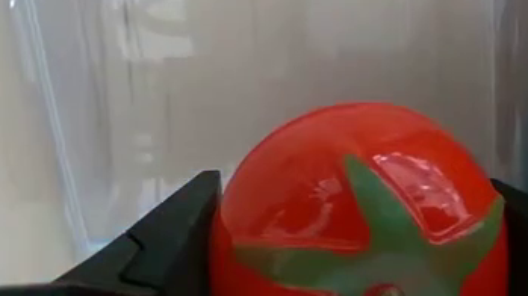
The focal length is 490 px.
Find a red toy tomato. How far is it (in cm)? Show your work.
Pixel: (360, 234)
Endpoints: (211, 243), (504, 243)
Apparent size = 504 - 211 = 293 px
Actual size ≈ 4.9 cm
Depth = focal length × actual size / apparent size = 490 × 4.9 / 293 = 8.2 cm
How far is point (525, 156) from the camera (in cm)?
14.5
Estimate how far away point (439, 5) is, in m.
0.14
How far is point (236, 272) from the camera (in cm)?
7.9
